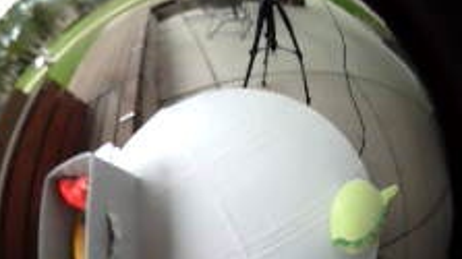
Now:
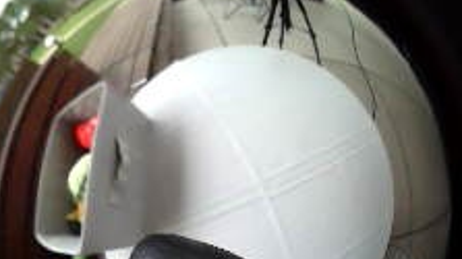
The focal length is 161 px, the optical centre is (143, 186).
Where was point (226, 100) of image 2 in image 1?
[213, 162]
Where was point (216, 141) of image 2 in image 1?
[202, 208]
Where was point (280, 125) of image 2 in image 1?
[266, 188]
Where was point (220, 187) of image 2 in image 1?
[206, 252]
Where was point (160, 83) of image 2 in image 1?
[146, 135]
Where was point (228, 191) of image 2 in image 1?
[213, 256]
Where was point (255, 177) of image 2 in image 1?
[238, 242]
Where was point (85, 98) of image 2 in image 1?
[73, 163]
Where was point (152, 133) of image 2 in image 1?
[140, 195]
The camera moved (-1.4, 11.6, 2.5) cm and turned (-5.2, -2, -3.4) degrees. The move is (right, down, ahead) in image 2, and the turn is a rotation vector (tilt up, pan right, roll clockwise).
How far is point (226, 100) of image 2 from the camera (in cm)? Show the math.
Match in image 1: (213, 162)
Lens distortion: too large to triangulate
Depth by eye ≈ 30.4 cm
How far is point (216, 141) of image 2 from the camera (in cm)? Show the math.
Match in image 1: (202, 208)
Lens distortion: too large to triangulate
Depth by eye ≈ 30.6 cm
